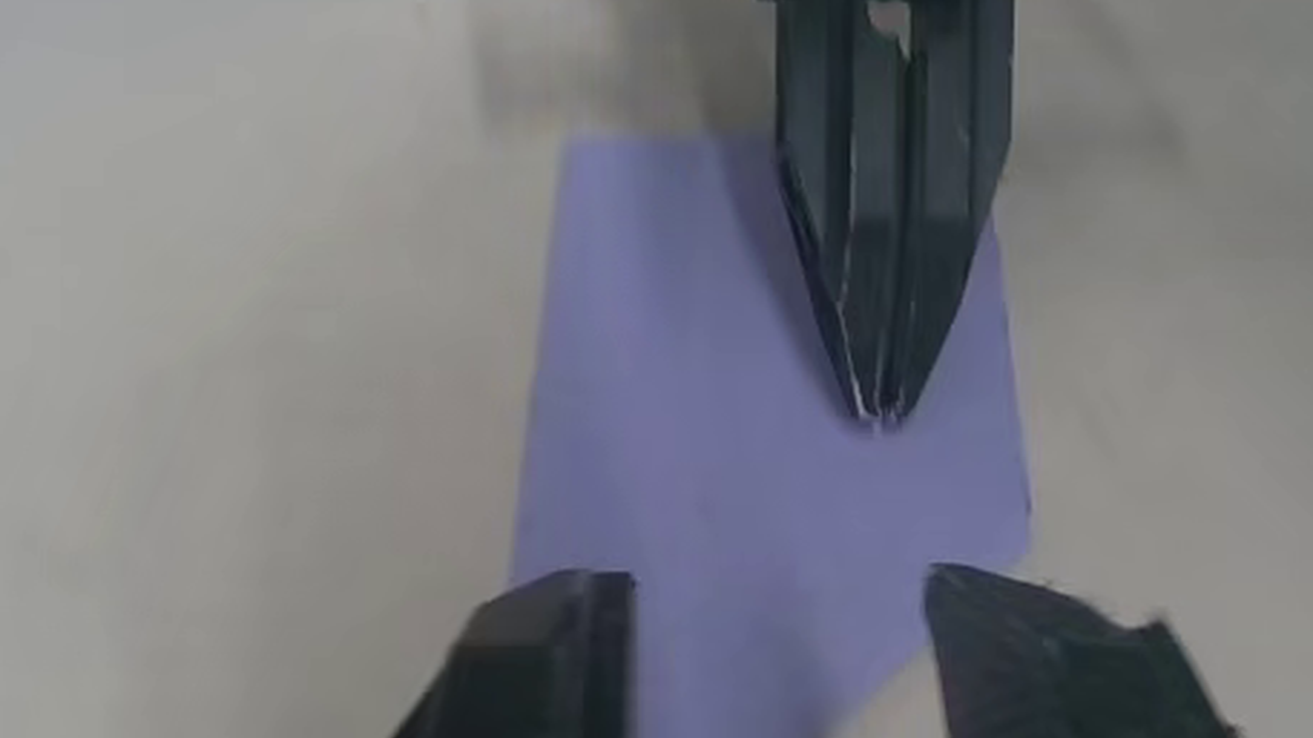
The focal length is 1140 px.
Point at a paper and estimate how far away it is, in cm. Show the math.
Location: (696, 463)
Edge pixels: (518, 516), (1027, 516)
Apparent span = 1027 - 518 = 509 px
Actual span: about 7.0 cm
Depth = focal length * actual span / apparent span = 1140 * 7.0 / 509 = 15.7 cm
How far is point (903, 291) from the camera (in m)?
0.16
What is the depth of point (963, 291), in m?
0.17
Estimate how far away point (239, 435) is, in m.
0.16
